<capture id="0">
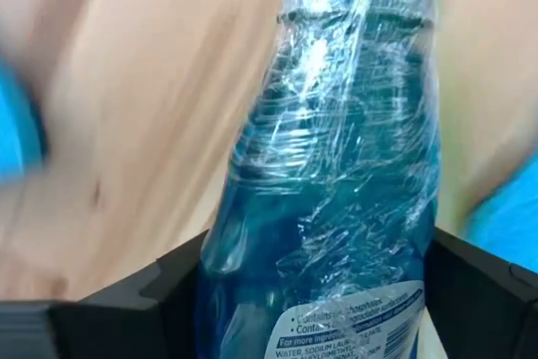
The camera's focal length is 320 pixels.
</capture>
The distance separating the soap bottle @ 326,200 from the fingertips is 0.047 m.
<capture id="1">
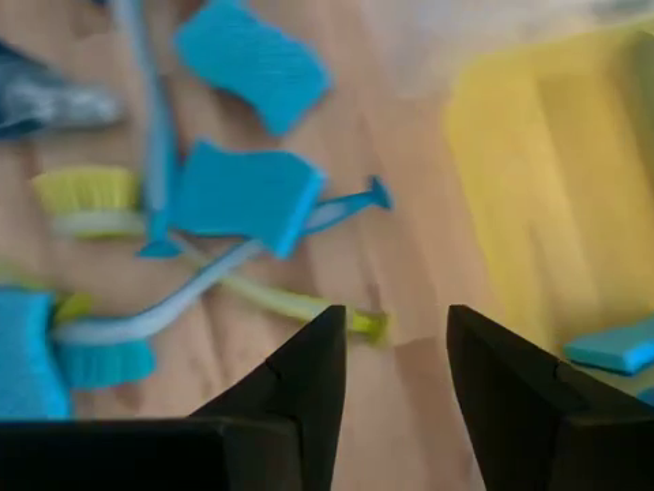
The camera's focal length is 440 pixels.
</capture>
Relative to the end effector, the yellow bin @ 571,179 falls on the right.
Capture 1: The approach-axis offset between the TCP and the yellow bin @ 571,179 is 0.276 m.
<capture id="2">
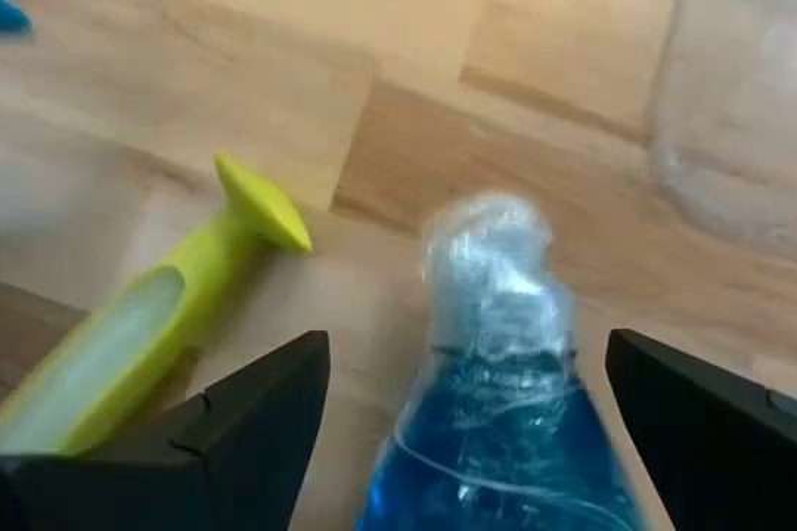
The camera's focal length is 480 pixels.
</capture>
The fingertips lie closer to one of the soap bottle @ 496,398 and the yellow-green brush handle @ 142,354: the soap bottle.
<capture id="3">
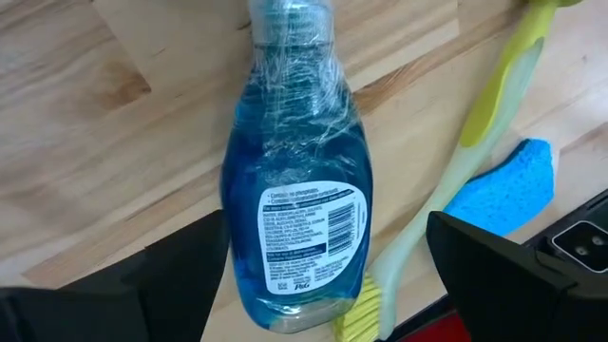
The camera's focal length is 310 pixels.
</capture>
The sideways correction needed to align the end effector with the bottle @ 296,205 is 0.014 m to the left.
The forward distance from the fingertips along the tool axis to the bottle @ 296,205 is 0.018 m.
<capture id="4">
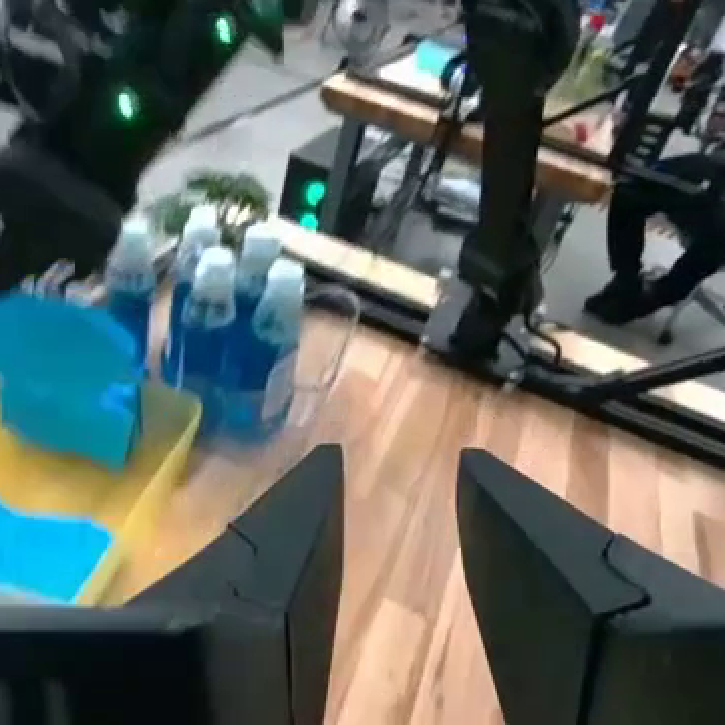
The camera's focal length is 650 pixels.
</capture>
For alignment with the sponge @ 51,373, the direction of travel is left.
